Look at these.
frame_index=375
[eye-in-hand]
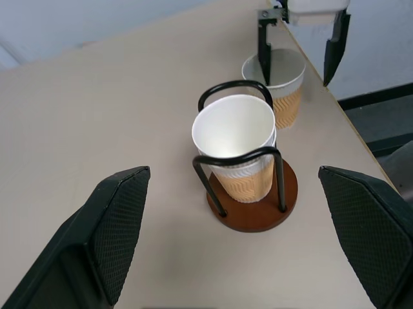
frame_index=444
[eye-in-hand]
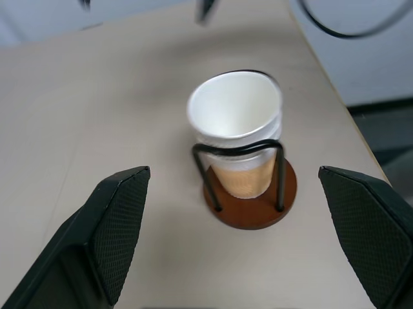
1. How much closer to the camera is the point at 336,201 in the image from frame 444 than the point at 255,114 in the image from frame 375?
14.6 cm
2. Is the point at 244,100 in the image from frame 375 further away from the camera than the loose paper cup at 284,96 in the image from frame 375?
no
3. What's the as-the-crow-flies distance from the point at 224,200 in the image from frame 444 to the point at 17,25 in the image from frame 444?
96.9 cm
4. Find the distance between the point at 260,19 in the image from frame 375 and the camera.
26.8 cm
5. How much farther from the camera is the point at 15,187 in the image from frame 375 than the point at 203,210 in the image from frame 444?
12.5 cm
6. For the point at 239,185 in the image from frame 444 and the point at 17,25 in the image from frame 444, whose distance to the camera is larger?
the point at 17,25 in the image from frame 444
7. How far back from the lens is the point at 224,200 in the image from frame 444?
27.6 cm
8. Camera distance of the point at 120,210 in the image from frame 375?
7.4 cm
